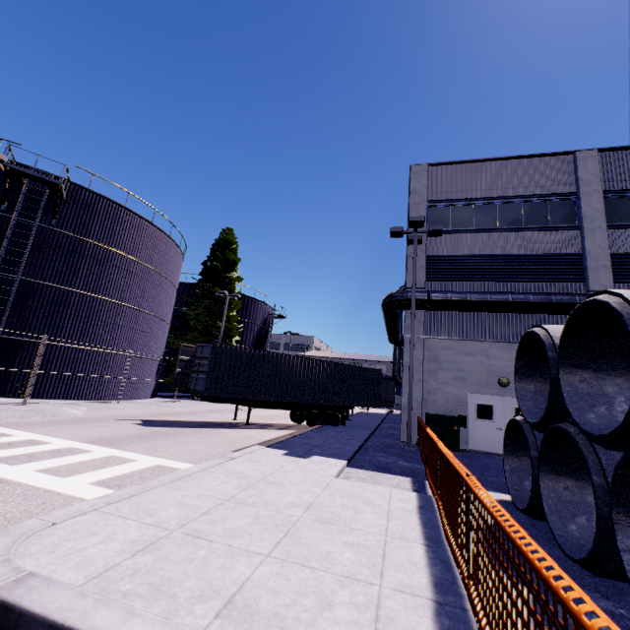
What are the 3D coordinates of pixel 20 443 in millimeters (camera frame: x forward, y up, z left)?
(8125, -3313, 7604)

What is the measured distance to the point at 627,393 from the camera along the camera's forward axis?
15.7 ft

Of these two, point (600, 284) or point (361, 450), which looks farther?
point (600, 284)

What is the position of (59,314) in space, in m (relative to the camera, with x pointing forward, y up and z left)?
(17.44, 0.03, 14.14)

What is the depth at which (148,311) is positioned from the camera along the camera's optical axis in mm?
22438

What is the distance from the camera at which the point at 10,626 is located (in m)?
2.42

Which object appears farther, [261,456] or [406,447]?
[406,447]

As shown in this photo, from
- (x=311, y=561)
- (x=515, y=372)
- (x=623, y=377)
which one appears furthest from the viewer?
(x=515, y=372)

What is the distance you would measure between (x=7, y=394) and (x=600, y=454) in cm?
2241

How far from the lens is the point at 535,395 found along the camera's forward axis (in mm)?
6859

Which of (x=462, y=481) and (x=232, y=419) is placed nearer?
(x=462, y=481)

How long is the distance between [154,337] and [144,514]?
21503 mm

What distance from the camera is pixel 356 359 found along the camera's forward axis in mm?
63125

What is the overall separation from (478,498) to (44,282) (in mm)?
21783

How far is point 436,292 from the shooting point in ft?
48.7

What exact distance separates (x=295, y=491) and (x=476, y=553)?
11.5 feet

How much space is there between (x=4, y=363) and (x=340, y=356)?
5457 cm

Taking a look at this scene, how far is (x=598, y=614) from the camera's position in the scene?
1271 millimetres

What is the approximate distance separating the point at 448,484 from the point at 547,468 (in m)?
2.26

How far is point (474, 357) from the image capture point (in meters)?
15.0

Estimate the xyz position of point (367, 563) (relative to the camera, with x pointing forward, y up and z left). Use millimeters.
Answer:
(3615, -2853, -604)

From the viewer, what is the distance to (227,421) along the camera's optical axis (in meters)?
16.6

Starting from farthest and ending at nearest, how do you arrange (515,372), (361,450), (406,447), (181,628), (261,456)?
1. (406,447)
2. (361,450)
3. (261,456)
4. (515,372)
5. (181,628)
